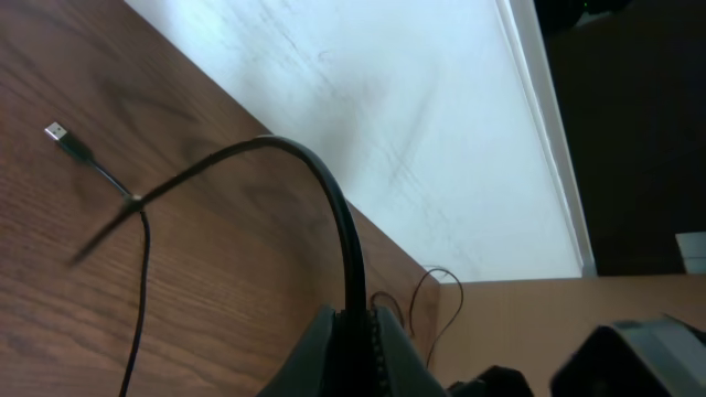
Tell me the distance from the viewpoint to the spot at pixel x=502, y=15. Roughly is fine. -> 0.35 meters.
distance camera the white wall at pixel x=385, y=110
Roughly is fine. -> About 0.48 meters from the camera.
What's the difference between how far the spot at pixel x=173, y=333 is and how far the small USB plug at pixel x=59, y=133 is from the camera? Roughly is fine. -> My estimate is 0.06 meters.
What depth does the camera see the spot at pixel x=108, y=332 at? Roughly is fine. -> Roughly 0.34 meters from the viewpoint.
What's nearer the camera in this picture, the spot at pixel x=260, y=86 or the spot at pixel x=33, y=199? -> The spot at pixel x=33, y=199, by the look of it.
